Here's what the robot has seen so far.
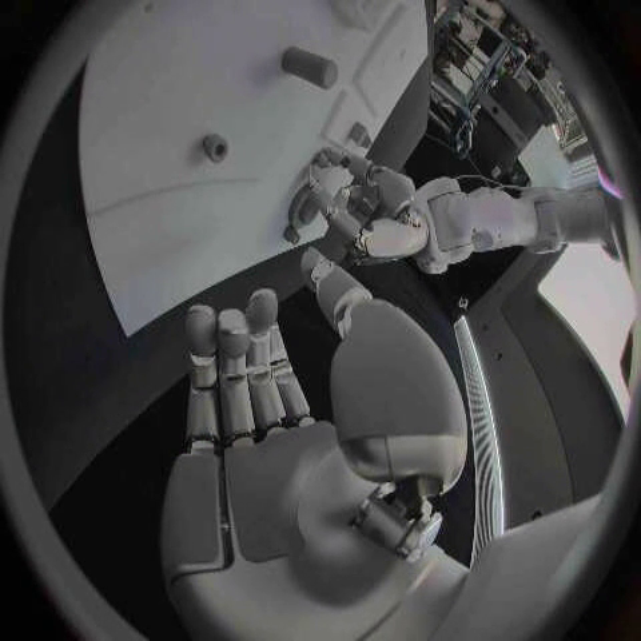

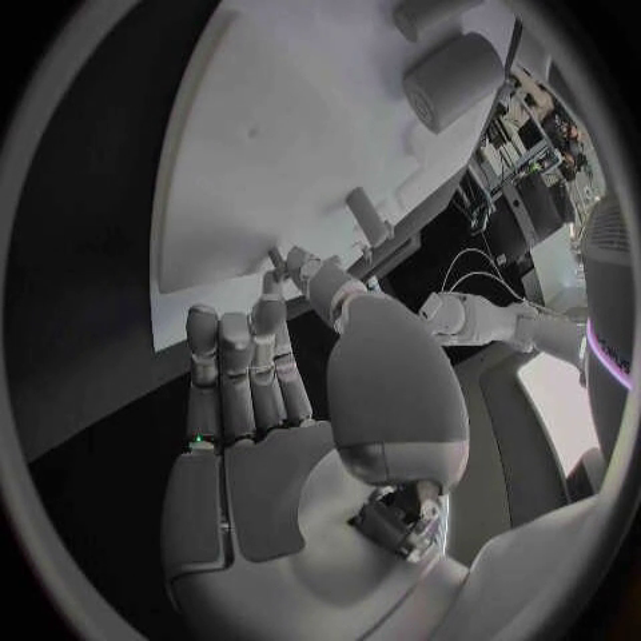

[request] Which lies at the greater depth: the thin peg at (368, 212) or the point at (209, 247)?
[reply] thin peg at (368, 212)
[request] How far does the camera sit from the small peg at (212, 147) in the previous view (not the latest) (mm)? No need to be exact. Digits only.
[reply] 74
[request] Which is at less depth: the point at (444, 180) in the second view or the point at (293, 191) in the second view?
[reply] point at (293, 191) in the second view
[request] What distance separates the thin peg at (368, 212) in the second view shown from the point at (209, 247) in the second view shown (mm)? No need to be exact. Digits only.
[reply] 107
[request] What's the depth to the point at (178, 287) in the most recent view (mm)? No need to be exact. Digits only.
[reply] 89
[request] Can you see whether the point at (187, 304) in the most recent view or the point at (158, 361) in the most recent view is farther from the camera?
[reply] point at (158, 361) in the most recent view
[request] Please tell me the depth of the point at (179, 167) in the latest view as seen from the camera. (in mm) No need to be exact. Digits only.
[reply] 41
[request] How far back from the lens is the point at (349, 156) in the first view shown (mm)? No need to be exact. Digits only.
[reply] 188
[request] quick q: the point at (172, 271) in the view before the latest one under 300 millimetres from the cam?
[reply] Yes
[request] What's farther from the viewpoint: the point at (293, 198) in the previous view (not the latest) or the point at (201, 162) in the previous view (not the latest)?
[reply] point at (293, 198) in the previous view (not the latest)
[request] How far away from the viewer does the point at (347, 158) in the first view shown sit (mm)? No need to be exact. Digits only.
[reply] 189
